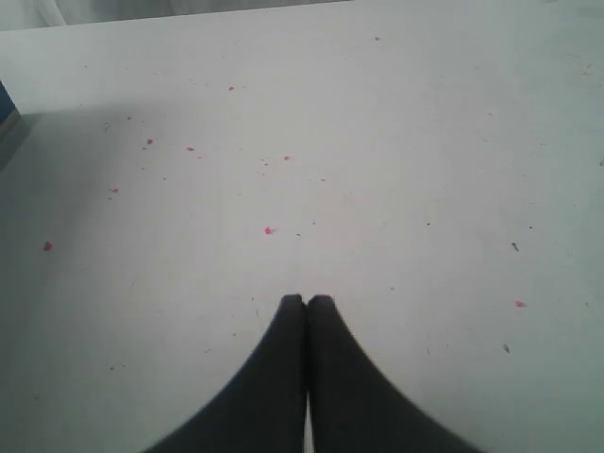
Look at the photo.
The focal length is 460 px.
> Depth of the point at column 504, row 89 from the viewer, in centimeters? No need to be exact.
44 centimeters, roughly.
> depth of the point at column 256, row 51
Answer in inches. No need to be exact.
22 inches or so.
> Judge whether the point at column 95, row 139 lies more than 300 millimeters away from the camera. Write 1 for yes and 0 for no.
1
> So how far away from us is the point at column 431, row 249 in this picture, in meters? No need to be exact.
Roughly 0.30 meters.
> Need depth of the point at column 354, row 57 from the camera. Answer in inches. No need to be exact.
Approximately 21 inches.
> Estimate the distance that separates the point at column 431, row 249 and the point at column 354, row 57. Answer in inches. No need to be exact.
roughly 12 inches
